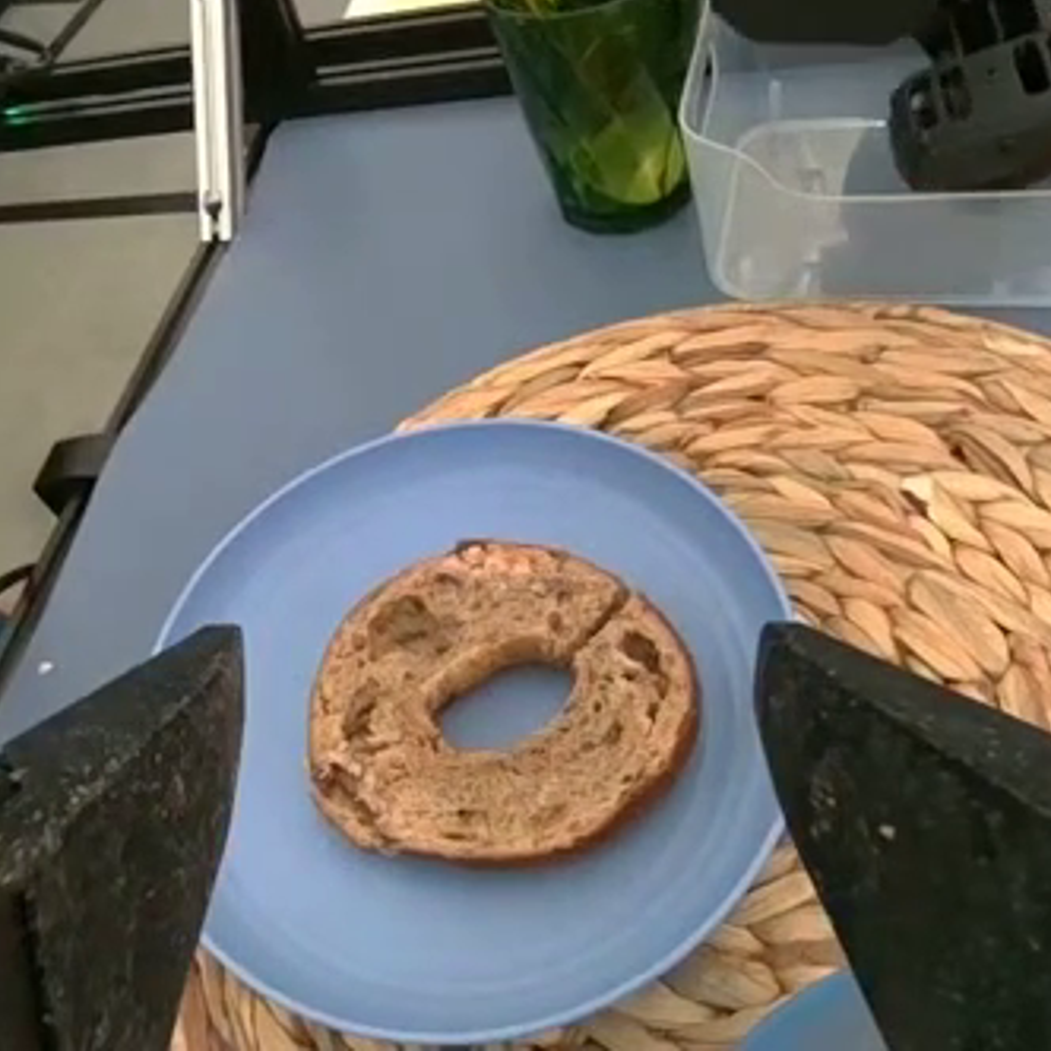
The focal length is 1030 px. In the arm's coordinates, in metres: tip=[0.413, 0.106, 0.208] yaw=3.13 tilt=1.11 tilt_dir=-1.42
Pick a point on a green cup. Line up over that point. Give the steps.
Green cup: at (599, 71)
Going straight down, the gripper lands: below the image
Offset right in the image ≈ 0.036 m
Offset up in the image ≈ 0.334 m
Image right, in the arm's axes = (cos(yaw), sin(yaw)) = (cos(3.13), sin(3.13)) = (-1.000, 0.012)
Image up, in the arm's axes = (-sin(yaw), cos(yaw)) = (-0.012, -1.000)
Move = offset right · image right + offset up · image up = 0.036 · (-1.000, 0.012) + 0.334 · (-0.012, -1.000) = (-0.040, -0.334) m
Goal = tip + move = (0.413, 0.106) + (-0.040, -0.334) = (0.373, -0.228) m
Length of the move = √((-0.040)² + (-0.334)²) = 0.336 m
Lined up to begin with (within 0.02 m)? 0.336 ≥ 0.02, so no
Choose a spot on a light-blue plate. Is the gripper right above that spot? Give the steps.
Light-blue plate: at (267, 625)
Going straight down, the gripper lands: below the image
Offset right in the image ≈ -0.109 m
Offset up in the image ≈ 0.135 m
Image right, in the arm's axes = (cos(yaw), sin(yaw)) = (cos(3.13), sin(3.13)) = (-1.000, 0.012)
Image up, in the arm's axes = (-sin(yaw), cos(yaw)) = (-0.012, -1.000)
Move = offset right · image right + offset up · image up = -0.109 · (-1.000, 0.012) + 0.135 · (-0.012, -1.000) = (0.107, -0.136) m
Goal = tip + move = (0.413, 0.106) + (0.107, -0.136) = (0.520, -0.030) m
Length of the move = √(0.107² + (-0.136)²) = 0.173 m
Lined up (within 0.02 m)? 0.173 ≥ 0.02, so no
